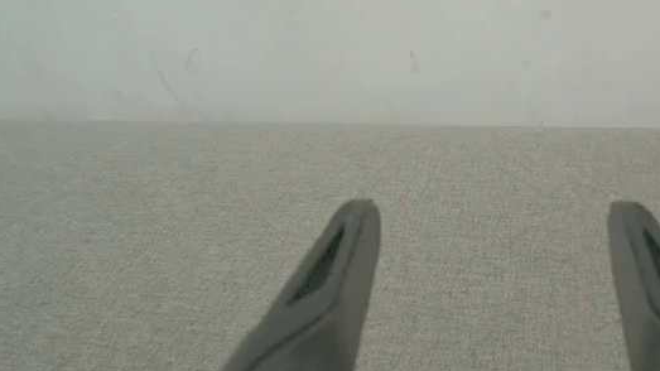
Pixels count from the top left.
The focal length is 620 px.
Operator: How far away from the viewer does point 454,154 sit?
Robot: 40.9 cm.
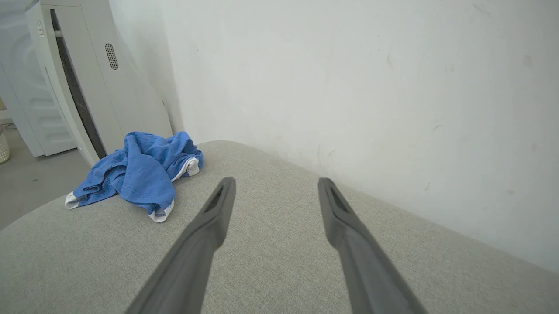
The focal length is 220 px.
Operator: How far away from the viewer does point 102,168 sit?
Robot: 35.8 cm.
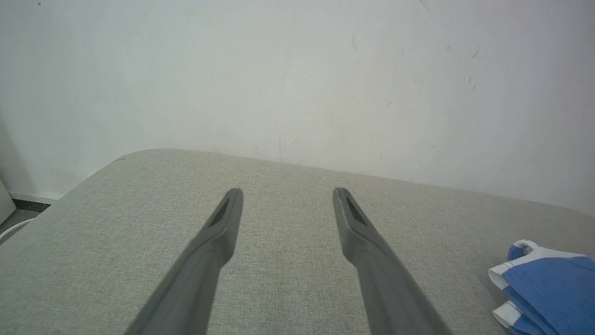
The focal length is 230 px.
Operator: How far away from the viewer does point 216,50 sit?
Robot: 47.6 cm.
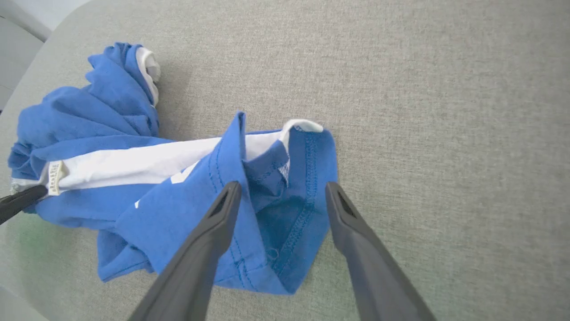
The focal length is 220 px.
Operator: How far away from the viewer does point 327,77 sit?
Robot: 16.9 cm.
